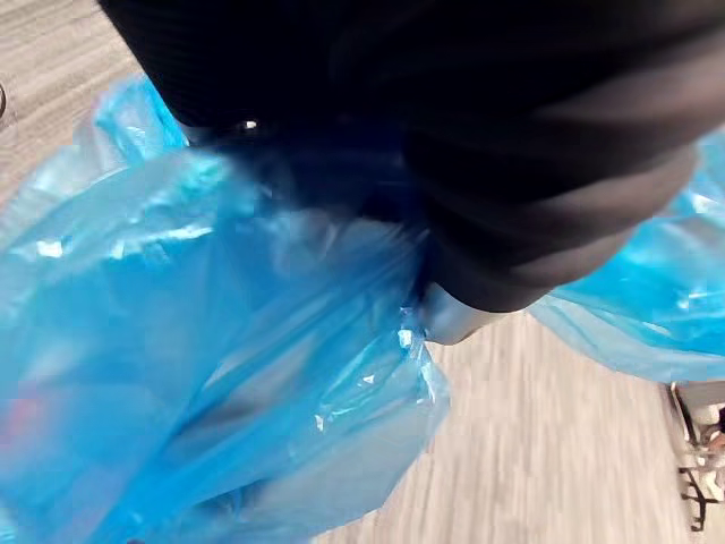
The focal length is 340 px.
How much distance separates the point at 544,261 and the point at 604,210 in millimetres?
16

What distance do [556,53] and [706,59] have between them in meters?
0.020

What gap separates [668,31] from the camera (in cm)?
4.2

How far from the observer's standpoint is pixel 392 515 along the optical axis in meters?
0.775

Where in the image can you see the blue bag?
(204,374)

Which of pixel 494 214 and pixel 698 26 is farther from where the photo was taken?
pixel 494 214

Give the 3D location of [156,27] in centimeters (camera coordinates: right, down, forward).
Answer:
(-4.2, -5.1, 6.8)

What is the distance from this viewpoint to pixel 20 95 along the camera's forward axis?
0.544 metres

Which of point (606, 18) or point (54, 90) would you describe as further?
point (54, 90)

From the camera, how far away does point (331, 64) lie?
7.1cm

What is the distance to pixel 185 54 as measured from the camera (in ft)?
0.241

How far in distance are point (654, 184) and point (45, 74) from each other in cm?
86.1

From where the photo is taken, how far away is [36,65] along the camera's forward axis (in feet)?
1.874

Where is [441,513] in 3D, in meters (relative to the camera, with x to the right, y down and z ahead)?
(0.182, 0.591, 0.877)

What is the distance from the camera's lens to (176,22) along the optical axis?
67mm

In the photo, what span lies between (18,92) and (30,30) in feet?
0.469

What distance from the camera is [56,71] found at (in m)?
0.589

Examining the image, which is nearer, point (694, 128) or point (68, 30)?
point (694, 128)
